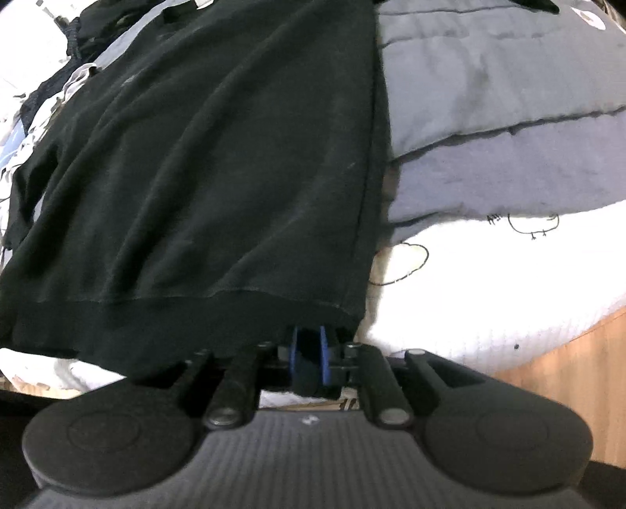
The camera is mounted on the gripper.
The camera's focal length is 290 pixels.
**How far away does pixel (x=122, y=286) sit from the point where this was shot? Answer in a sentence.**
From the lens, pixel (x=122, y=286) is about 0.217 m away.

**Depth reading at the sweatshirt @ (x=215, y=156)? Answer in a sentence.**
Relative to the camera, the sweatshirt @ (x=215, y=156) sits at a depth of 0.210 m.

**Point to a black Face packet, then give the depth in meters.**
This image doesn't seem to have a black Face packet in it.

